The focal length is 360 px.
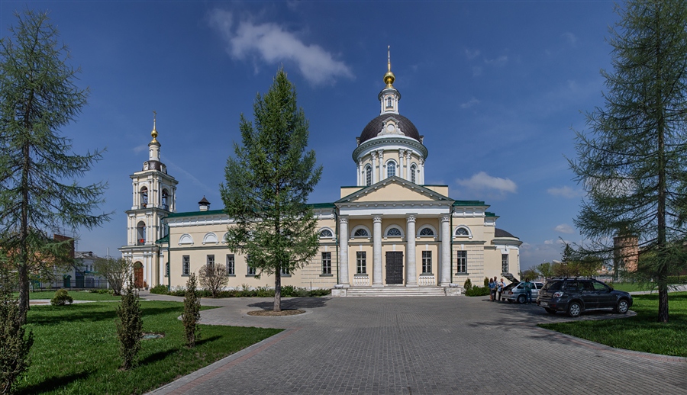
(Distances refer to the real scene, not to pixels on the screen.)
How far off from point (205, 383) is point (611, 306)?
54.2 feet

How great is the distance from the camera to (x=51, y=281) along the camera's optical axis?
48.4ft

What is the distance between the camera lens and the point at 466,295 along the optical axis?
26.3 metres

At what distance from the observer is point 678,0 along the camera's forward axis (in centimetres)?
1170

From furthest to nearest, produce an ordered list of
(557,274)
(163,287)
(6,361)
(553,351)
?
(557,274) > (163,287) > (553,351) > (6,361)

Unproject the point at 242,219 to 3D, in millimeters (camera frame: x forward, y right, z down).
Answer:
(18141, -5116, 1100)

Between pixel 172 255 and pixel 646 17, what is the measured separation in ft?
117

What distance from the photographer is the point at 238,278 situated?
31.5 meters

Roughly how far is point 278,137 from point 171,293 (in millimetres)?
21430

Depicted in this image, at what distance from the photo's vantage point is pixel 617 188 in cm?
1270

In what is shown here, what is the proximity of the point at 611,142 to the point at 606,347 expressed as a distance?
7375mm

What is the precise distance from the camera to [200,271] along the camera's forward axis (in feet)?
93.2

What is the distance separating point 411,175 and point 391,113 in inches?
308

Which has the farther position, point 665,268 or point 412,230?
point 412,230

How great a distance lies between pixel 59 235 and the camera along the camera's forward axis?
1477 cm

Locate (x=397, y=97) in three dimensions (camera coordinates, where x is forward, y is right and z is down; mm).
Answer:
(40906, 6138, -11362)

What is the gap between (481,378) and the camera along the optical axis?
6.83 meters

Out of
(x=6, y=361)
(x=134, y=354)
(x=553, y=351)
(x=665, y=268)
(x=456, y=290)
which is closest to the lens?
(x=6, y=361)

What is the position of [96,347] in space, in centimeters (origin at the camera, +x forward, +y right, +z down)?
(927, -638, 388)

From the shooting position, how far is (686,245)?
1127 cm

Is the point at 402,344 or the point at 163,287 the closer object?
the point at 402,344

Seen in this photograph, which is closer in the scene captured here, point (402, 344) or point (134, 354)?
point (134, 354)

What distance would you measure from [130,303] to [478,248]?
27.2 m
